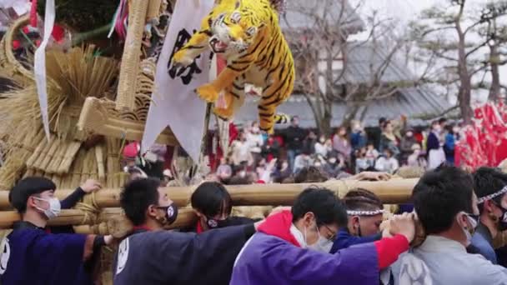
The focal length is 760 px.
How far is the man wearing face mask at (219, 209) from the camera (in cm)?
341.8
